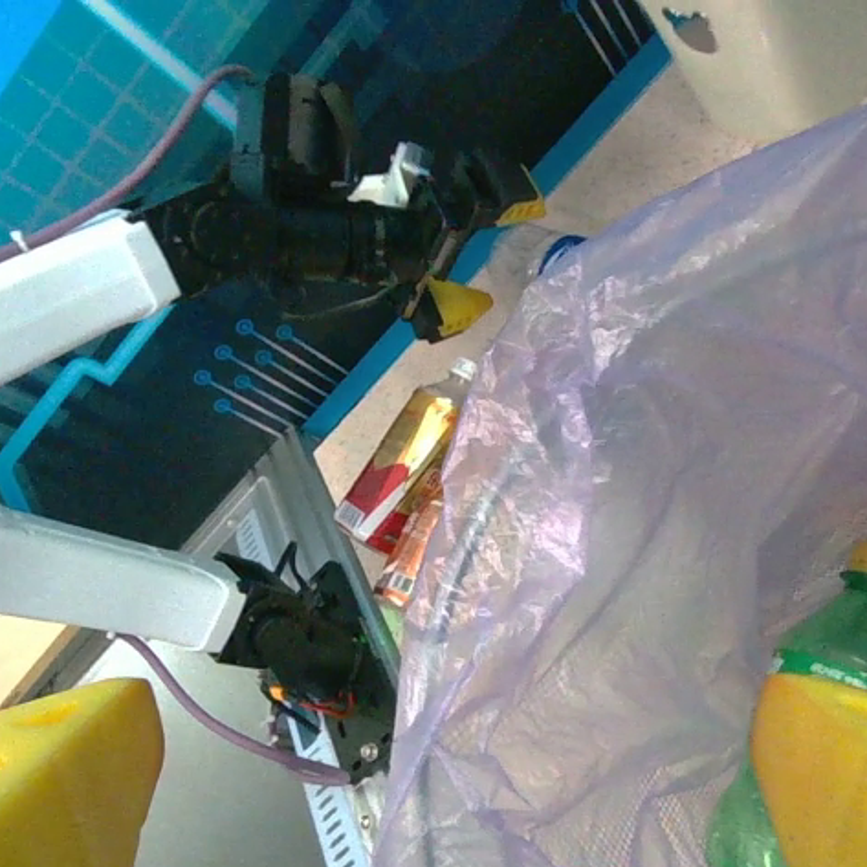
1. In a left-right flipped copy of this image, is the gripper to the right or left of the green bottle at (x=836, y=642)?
Right
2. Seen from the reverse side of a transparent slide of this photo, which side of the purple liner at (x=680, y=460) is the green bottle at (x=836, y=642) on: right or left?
Left
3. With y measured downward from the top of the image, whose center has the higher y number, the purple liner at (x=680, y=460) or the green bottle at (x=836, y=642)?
The green bottle
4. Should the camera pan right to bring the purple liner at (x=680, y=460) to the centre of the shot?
Yes
